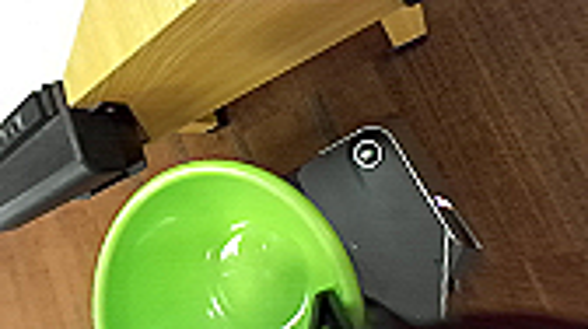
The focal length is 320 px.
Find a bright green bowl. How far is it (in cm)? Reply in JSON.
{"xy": [222, 253], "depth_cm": 18.1}
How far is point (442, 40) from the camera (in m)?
0.80
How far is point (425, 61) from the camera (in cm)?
82.5
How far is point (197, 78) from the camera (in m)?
0.24
